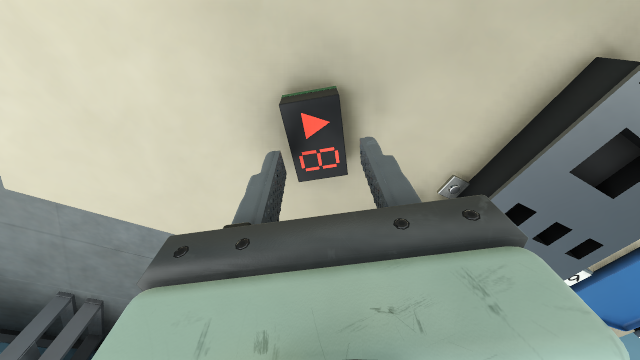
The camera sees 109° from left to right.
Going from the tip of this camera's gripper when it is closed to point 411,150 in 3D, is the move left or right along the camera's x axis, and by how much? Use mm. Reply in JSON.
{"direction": "right", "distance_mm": 83}

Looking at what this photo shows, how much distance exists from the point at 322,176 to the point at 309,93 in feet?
0.214

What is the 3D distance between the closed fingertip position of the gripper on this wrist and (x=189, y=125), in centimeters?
11.6

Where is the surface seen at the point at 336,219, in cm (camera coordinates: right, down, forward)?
(0.5, 1.3, 7.6)

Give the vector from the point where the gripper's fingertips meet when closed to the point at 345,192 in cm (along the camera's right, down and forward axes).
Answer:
(2.5, 3.0, 7.2)

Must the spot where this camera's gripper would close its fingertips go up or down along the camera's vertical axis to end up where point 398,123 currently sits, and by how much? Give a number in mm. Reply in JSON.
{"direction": "up", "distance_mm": 31}

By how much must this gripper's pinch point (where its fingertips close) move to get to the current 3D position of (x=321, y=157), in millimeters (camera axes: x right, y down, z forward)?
(0, -1, 17)

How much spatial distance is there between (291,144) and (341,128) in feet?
0.129

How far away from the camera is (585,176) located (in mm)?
212

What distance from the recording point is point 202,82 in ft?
0.563

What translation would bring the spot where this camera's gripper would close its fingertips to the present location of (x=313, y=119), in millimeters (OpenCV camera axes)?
(-6, -26, -1)

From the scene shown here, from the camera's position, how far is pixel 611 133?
16.9cm

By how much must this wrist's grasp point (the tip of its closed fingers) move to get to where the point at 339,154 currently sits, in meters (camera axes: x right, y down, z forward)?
(0.014, -0.003, 0.016)

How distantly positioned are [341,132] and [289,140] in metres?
0.039

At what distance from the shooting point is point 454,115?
193mm

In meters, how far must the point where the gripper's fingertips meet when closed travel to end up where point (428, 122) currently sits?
0.102

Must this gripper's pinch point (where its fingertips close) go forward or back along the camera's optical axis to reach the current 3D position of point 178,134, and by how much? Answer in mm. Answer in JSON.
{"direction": "forward", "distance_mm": 31}

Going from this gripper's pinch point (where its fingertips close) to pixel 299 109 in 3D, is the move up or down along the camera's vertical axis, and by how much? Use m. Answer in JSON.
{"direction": "up", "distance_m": 0.032}

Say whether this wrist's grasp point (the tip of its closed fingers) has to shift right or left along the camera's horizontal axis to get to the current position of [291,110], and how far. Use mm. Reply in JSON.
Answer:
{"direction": "left", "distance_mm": 21}

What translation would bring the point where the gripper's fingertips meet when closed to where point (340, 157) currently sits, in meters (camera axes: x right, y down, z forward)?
(0.015, -0.001, 0.018)
